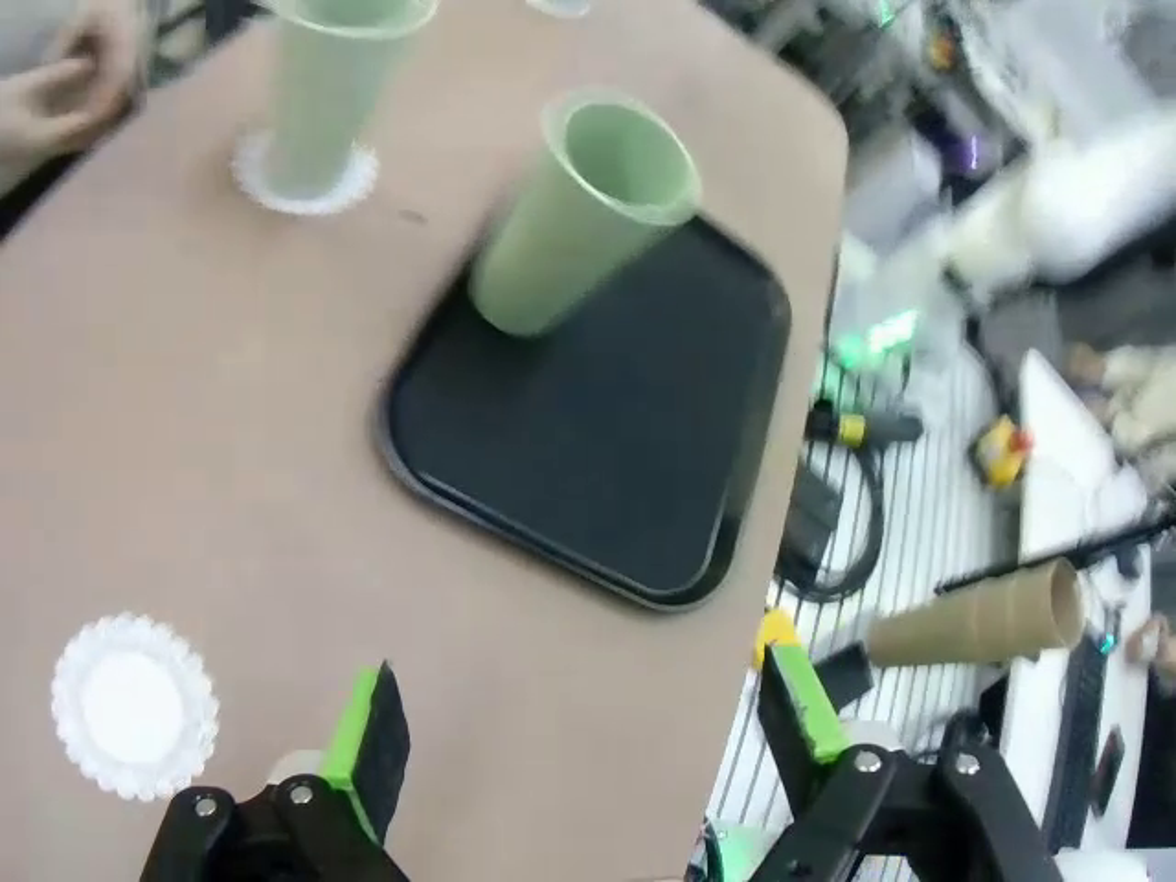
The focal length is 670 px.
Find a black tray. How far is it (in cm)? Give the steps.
Position in the image: (598, 441)
Opposite edges: (443, 301), (759, 455)
Apparent span = sqrt((759 - 443)^2 + (455 - 301)^2) = 352 px
Physical span: about 25.9 cm
Depth = focal length * physical span / apparent span = 670 * 25.9 / 352 = 49.3 cm
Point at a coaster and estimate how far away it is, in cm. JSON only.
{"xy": [136, 708], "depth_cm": 27.8}
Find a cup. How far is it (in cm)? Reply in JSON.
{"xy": [581, 221], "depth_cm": 32.3}
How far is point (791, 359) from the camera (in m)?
0.56
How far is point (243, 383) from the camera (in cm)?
35.9
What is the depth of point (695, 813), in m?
0.39
